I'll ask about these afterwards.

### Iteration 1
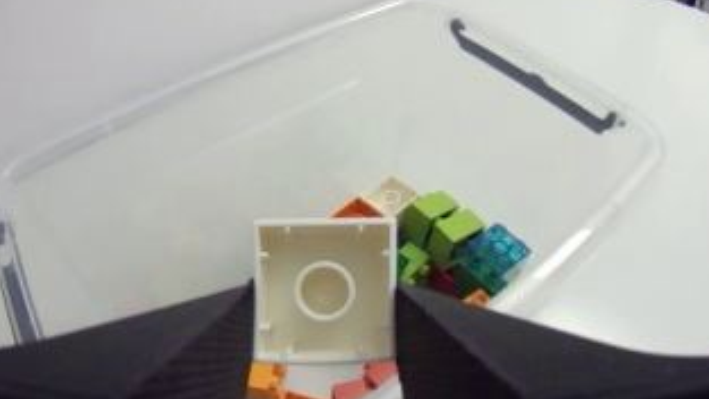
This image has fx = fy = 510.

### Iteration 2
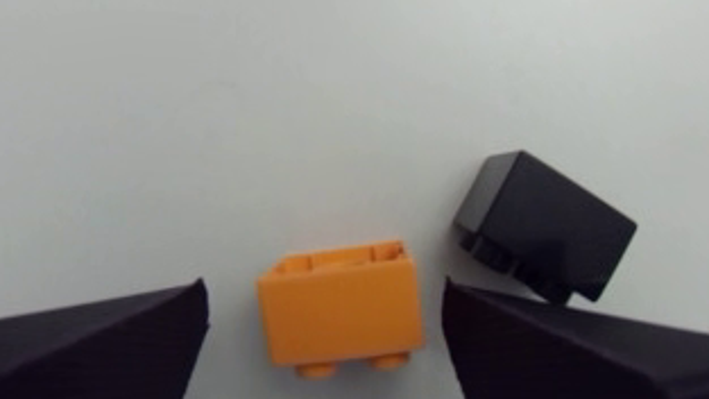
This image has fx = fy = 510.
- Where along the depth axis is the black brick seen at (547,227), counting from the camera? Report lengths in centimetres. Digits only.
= 9.8
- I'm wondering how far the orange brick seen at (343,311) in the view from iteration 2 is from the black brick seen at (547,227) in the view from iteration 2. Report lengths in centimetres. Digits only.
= 4.4
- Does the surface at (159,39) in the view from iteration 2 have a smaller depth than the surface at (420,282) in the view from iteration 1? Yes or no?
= yes
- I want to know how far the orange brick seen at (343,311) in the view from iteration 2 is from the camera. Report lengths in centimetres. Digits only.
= 10.0
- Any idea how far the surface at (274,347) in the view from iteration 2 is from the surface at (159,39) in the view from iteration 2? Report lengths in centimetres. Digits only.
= 8.9
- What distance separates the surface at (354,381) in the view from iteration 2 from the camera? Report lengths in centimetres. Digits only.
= 13.3
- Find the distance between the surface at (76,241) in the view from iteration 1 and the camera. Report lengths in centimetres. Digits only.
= 23.9
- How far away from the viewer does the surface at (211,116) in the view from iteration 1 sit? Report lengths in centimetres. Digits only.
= 25.8
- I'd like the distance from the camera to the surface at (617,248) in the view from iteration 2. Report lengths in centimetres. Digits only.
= 9.8
